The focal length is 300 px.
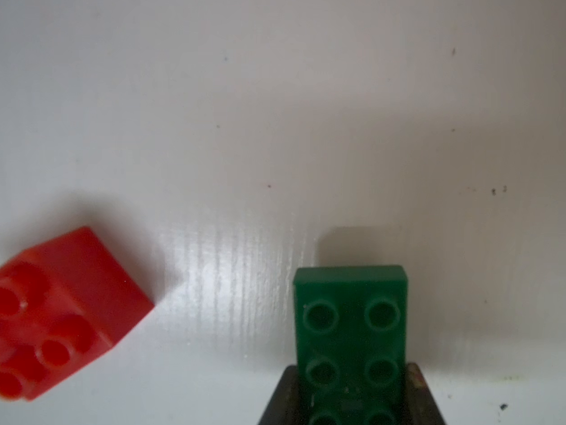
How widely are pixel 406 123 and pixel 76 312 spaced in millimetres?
106

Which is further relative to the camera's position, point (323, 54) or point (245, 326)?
point (245, 326)

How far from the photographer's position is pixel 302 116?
0.09 metres

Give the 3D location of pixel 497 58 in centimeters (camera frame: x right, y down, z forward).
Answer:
(6.4, -4.3, 8.0)

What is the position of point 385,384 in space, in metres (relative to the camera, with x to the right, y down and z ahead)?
(0.029, 0.045, 0.080)

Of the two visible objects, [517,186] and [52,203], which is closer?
[517,186]

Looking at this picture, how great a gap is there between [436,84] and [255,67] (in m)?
0.05

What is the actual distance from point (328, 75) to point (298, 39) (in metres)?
0.01

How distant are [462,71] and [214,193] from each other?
8.4 centimetres

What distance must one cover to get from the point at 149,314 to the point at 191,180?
4.7 cm

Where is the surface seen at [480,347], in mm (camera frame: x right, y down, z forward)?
(75, 48, 102)

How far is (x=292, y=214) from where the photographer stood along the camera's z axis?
100mm

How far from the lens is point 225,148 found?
97mm

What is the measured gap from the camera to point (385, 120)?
89mm

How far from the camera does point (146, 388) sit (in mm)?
123

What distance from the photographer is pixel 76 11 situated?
95 millimetres

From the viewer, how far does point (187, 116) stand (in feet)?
0.32

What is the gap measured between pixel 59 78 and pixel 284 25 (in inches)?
2.53

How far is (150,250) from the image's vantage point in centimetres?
10.9

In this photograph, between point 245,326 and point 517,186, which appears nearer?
point 517,186

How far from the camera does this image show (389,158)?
0.300 ft
